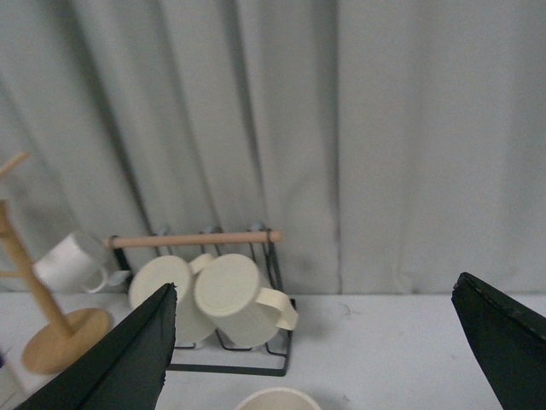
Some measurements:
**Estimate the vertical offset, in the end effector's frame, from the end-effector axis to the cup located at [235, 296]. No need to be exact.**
down 18 centimeters

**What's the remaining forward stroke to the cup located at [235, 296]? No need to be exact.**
18 centimeters

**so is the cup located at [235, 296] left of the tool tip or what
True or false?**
true

